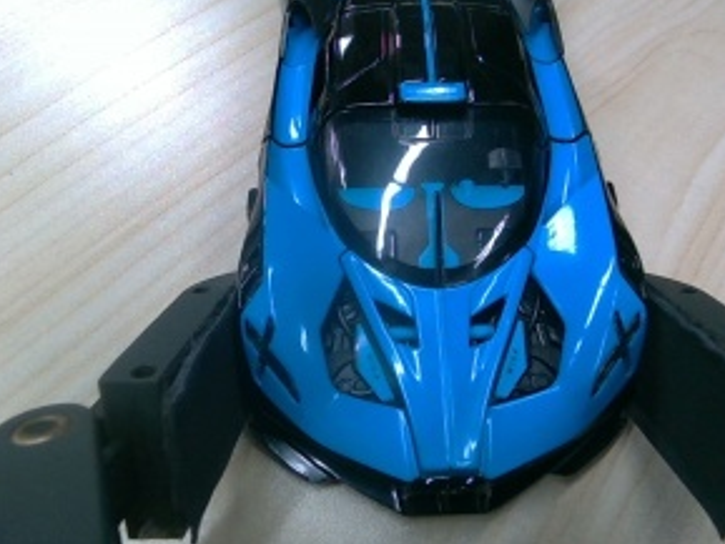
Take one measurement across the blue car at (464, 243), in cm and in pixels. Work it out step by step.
Actual size ≈ 5.9 cm
Edge pixels: (247, 243), (633, 243)
Size in pixels = 633 - 247 = 386 px
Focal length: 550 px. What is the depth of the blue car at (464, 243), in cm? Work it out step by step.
Depth = focal length * actual size / size in pixels = 550 * 5.9 / 386 = 8.4 cm
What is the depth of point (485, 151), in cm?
8.5
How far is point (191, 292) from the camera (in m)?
0.085
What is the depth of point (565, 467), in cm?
9.2
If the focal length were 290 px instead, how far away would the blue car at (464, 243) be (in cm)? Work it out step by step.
Depth = focal length * actual size / size in pixels = 290 * 5.9 / 386 = 4.4 cm
